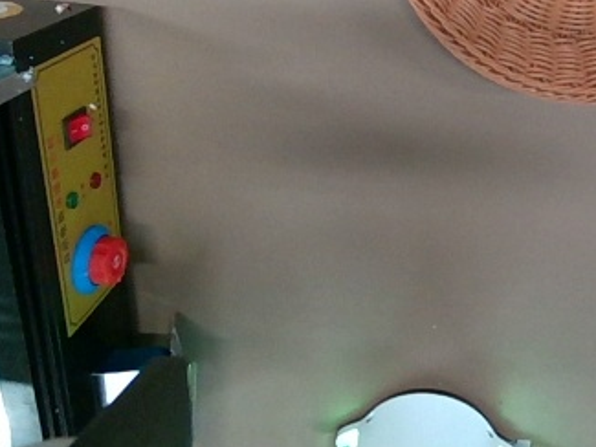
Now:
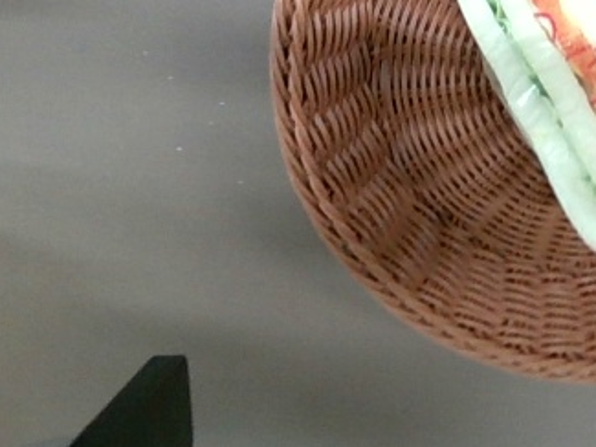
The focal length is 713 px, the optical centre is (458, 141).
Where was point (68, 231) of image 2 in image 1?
[231, 25]
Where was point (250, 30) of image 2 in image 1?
out of view
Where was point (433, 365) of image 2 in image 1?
[482, 114]
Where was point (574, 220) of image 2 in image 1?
out of view
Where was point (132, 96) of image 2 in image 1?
out of view
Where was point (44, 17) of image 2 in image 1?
out of view
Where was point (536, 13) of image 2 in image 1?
out of view
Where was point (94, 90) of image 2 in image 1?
out of view
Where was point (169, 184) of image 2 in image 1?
out of view
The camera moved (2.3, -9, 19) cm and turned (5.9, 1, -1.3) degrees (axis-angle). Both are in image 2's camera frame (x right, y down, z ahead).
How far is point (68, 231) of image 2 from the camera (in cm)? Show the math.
Match in image 1: (231, 25)
Lens distortion: small
With the camera's turn undone = (231, 25) rotated by (-5.9, -1, 1.3) degrees = (222, 94)
Parallax in x = 222 - 68 = 154 px
Pixels from centre = 222 - 458 = -236 px
Depth = (focal length · move right - pixels from centre · move ahead) / parallax = (713 · 2.3 - (-236) · 19) / 154 = (1639.9 - (-4484)) / 154 = 6123.9 / 154 = 39.8 cm
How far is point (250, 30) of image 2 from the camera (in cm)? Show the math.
Match in image 1: out of view, so can't triangulate
Depth ≈ 35.9 cm
